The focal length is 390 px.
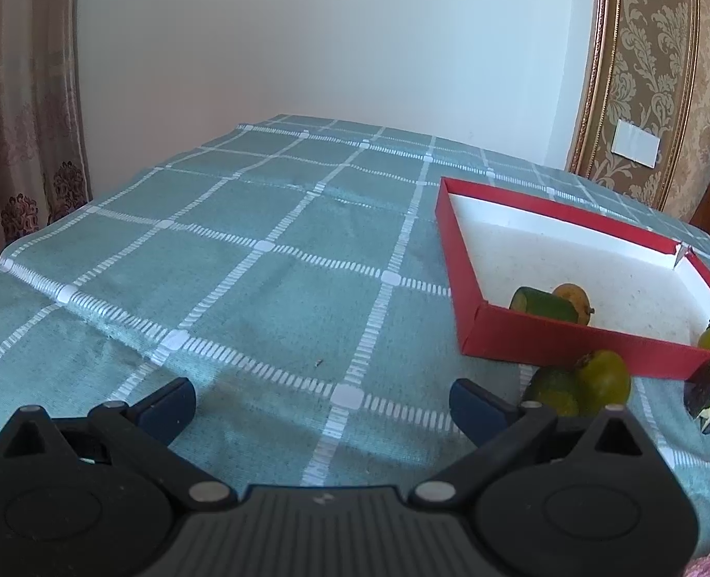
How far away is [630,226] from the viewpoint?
330 millimetres

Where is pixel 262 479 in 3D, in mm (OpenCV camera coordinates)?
(-33, 70, 126)

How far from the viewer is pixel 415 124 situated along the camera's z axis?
816 mm

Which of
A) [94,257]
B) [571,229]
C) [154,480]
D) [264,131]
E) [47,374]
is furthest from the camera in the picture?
[264,131]

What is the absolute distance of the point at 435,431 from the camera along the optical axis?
0.155m

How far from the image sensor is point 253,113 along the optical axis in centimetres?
78.4

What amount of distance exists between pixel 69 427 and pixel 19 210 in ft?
2.927

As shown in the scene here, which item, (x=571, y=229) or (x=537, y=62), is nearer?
(x=571, y=229)

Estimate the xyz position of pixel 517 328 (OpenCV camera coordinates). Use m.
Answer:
(0.080, 0.019, 0.178)

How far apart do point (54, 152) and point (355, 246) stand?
934 mm

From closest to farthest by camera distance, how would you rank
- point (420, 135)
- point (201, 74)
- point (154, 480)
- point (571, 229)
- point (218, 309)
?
point (154, 480), point (218, 309), point (571, 229), point (420, 135), point (201, 74)

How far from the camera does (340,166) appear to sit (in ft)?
1.390

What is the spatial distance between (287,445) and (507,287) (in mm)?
183

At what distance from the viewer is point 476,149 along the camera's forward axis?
0.621 meters

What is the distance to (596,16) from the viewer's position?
568 millimetres

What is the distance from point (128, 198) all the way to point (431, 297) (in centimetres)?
28.2

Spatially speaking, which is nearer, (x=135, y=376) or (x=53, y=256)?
(x=135, y=376)

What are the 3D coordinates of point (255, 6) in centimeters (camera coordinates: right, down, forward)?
(-20.1, -60.8, 64.8)

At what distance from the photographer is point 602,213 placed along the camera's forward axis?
1.503 feet

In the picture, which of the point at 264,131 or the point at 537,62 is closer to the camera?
the point at 264,131

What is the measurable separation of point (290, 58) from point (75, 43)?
1.824 ft

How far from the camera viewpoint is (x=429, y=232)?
0.314m

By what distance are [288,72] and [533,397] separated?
81.3 centimetres
